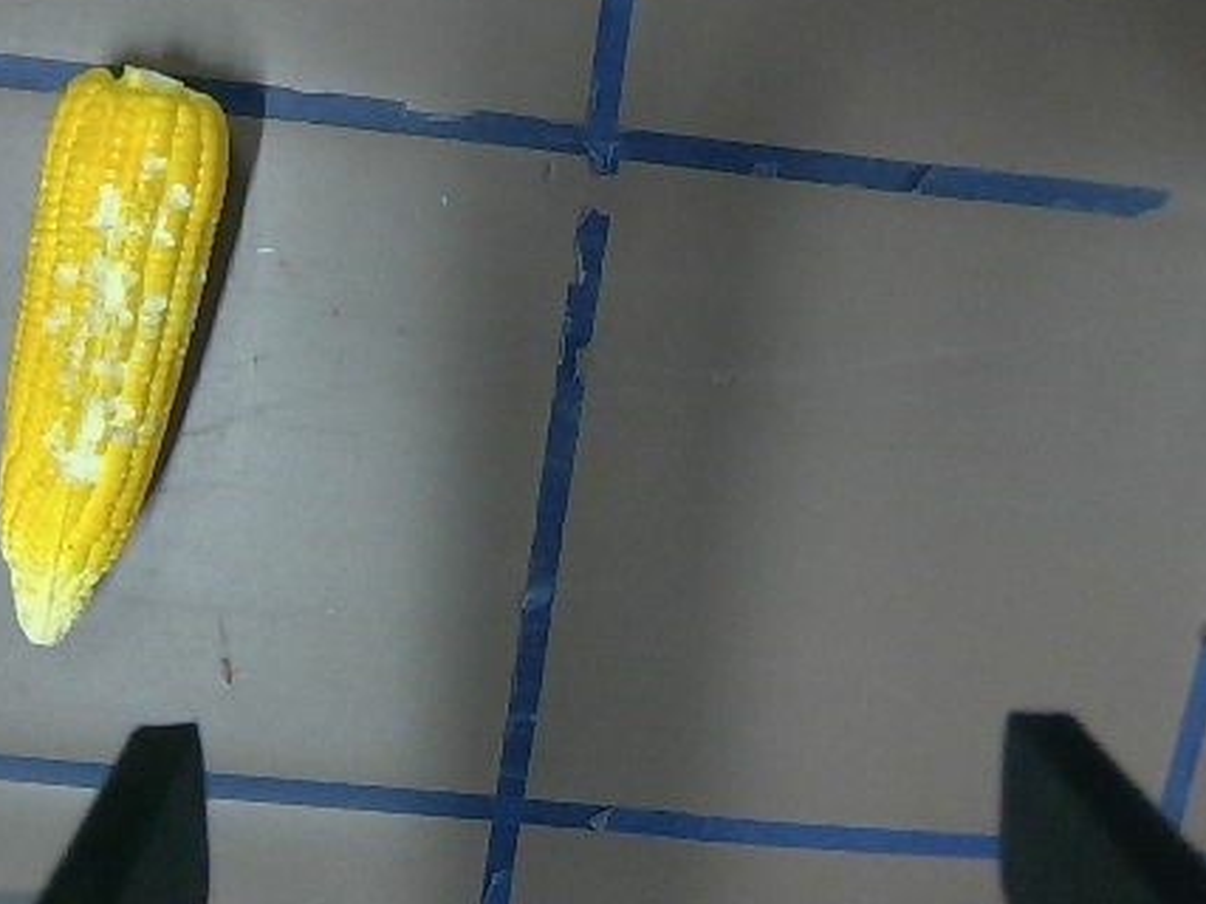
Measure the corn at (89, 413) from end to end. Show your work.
True span ≈ 17.8 cm
Edge pixels: (48, 642), (152, 75)
Apparent span = sqrt((152 - 48)^2 + (642 - 75)^2) = 576 px
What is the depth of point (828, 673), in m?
0.452
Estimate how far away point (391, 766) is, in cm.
45.3
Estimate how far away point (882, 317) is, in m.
0.423
